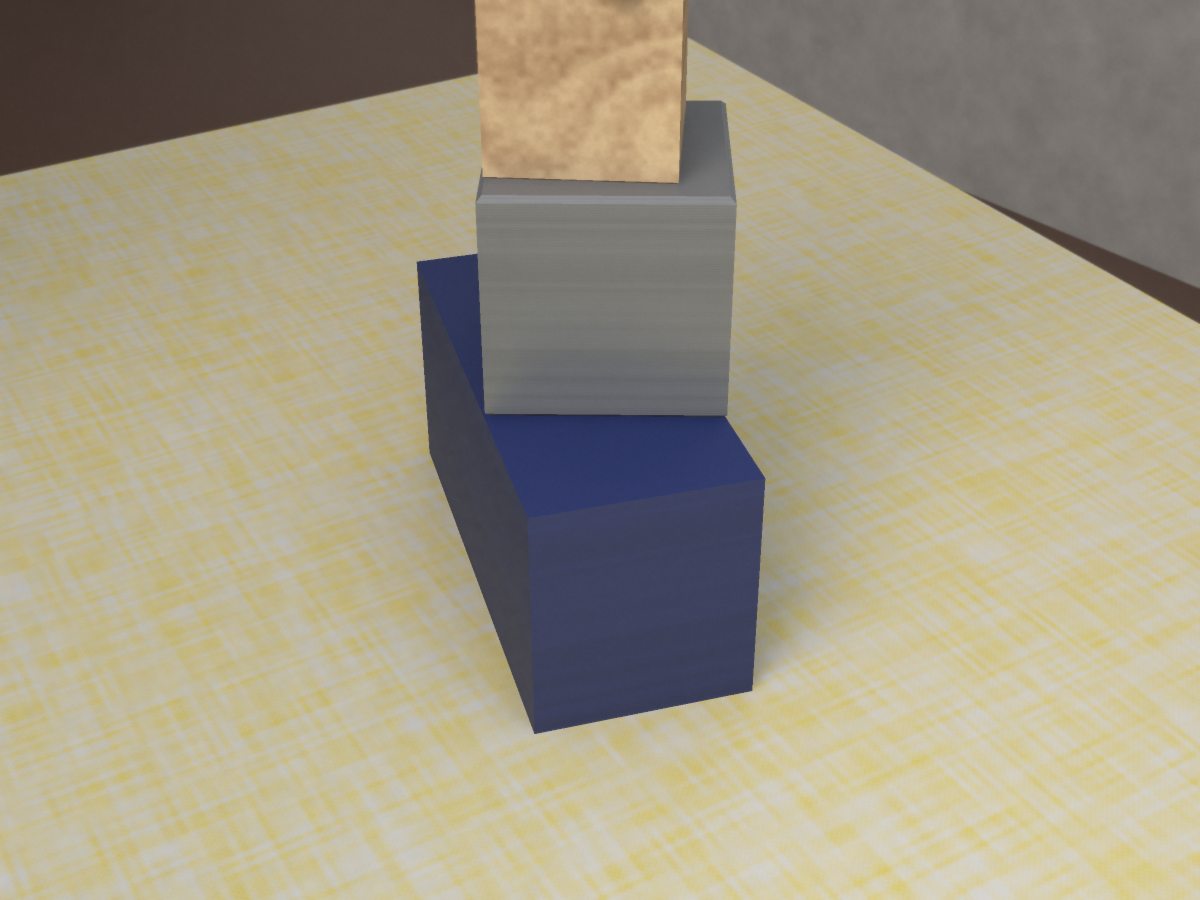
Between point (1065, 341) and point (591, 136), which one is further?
point (1065, 341)

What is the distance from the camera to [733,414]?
44.6cm

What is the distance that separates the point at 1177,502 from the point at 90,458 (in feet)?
0.867

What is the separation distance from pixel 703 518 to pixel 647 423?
0.026 metres

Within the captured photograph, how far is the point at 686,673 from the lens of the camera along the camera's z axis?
0.350 m

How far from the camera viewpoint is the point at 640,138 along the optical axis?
319 mm

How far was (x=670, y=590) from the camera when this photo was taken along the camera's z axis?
33.7 cm

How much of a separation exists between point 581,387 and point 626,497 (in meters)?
0.029

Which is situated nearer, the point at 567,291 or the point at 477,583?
the point at 567,291

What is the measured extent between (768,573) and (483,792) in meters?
0.091

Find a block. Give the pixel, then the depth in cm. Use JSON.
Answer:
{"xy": [593, 533], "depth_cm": 32.4}

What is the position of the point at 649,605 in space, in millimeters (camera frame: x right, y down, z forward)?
(10, 30, 337)

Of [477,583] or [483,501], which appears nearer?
[483,501]

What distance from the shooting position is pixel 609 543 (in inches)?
12.84

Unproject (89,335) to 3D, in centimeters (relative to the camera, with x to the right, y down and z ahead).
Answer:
(-14.1, -3.2, 48.1)

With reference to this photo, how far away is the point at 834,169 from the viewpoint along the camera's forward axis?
22.49 inches

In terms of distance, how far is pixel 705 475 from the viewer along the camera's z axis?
329 mm

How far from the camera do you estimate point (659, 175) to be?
1.058ft
